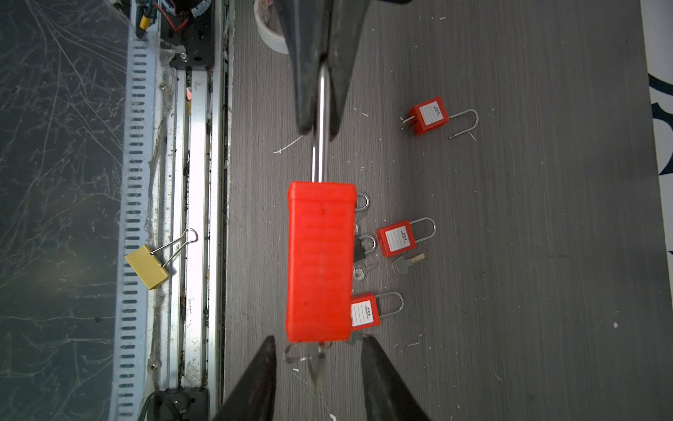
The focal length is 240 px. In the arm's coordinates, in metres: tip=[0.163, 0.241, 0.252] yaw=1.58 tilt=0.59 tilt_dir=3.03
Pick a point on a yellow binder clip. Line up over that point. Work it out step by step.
Yellow binder clip: at (148, 267)
Spot straight below the gripper: (305, 272)
Error right in the picture ≈ -0.201 m
Error up in the picture ≈ 0.010 m
Picture right, in the arm's axes = (cos(yaw), sin(yaw)) = (cos(1.58), sin(1.58)) = (-0.009, 1.000)
Picture up, in the arm's axes = (-sin(yaw), cos(yaw)) = (-1.000, -0.009)
Move = error right · picture right + error up · picture up = -0.201 · (-0.009, 1.000) + 0.010 · (-1.000, -0.009) = (-0.008, -0.201) m
New position = tip + move = (0.163, 0.241) + (-0.008, -0.201) = (0.155, 0.040) m
Distance to move = √((-0.008)² + (-0.201)²) = 0.201 m
Lined up already (within 0.02 m)? 0.201 ≥ 0.02, so no
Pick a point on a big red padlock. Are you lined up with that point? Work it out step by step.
Big red padlock: at (320, 262)
Spot straight below the gripper: (305, 272)
Error right in the picture ≈ -0.002 m
Error up in the picture ≈ 0.033 m
Picture right, in the arm's axes = (cos(yaw), sin(yaw)) = (cos(1.58), sin(1.58)) = (-0.009, 1.000)
Picture up, in the arm's axes = (-sin(yaw), cos(yaw)) = (-1.000, -0.009)
Move = error right · picture right + error up · picture up = -0.002 · (-0.009, 1.000) + 0.033 · (-1.000, -0.009) = (-0.033, -0.002) m
New position = tip + move = (0.163, 0.241) + (-0.033, -0.002) = (0.130, 0.239) m
Distance to move = √((-0.033)² + (-0.002)²) = 0.033 m
Lined up (within 0.02 m)? 0.033 ≥ 0.02, so no
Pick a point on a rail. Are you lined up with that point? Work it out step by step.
Rail: at (196, 181)
Spot straight below the gripper: (305, 272)
Error right in the picture ≈ -0.154 m
Error up in the picture ≈ 0.119 m
Picture right, in the arm's axes = (cos(yaw), sin(yaw)) = (cos(1.58), sin(1.58)) = (-0.009, 1.000)
Picture up, in the arm's axes = (-sin(yaw), cos(yaw)) = (-1.000, -0.009)
Move = error right · picture right + error up · picture up = -0.154 · (-0.009, 1.000) + 0.119 · (-1.000, -0.009) = (-0.118, -0.155) m
New position = tip + move = (0.163, 0.241) + (-0.118, -0.155) = (0.045, 0.086) m
Distance to move = √((-0.118)² + (-0.155)²) = 0.195 m
Lined up (within 0.02 m)? 0.195 ≥ 0.02, so no
